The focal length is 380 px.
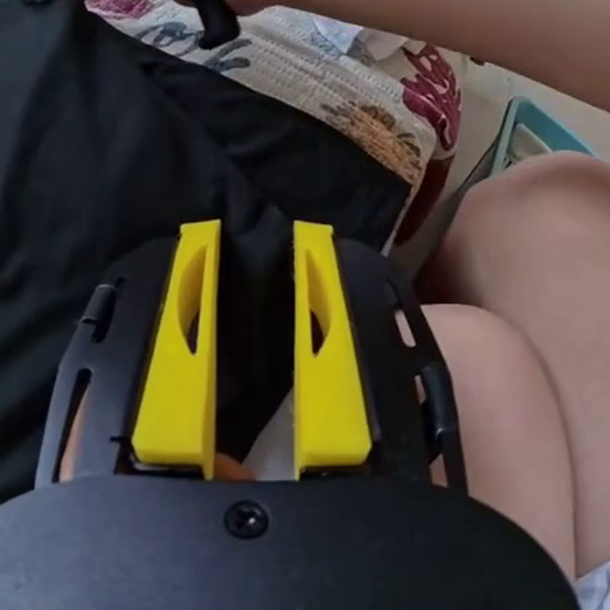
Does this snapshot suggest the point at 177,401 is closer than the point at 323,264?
Yes

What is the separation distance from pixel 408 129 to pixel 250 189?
0.18 metres

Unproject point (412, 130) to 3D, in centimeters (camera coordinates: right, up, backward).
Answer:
(9.5, 14.3, -29.8)

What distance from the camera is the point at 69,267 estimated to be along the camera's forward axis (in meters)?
0.16

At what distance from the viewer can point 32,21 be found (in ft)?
0.55

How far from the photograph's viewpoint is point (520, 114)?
0.69m

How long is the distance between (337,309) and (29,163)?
0.17 m

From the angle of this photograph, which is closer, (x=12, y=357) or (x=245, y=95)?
(x=12, y=357)

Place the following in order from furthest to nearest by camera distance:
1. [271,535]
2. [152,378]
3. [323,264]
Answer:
[323,264], [152,378], [271,535]

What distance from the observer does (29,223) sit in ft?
0.51

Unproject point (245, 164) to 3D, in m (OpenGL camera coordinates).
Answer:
(-0.033, 0.078, -0.202)

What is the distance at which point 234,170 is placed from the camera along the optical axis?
0.20 meters

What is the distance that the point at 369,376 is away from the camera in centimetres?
8.1

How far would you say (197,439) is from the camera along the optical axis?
0.219 feet

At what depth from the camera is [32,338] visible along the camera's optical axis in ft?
0.48

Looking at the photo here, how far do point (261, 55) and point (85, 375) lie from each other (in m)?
0.28

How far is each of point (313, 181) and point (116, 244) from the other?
0.376 feet

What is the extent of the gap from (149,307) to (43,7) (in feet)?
0.86

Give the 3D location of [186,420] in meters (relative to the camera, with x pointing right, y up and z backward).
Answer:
(-0.021, -0.022, -0.069)

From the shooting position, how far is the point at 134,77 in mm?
187

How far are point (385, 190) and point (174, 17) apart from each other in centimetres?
23.9

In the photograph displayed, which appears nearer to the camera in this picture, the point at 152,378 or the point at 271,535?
the point at 271,535

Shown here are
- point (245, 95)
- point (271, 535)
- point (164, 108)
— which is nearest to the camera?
point (271, 535)
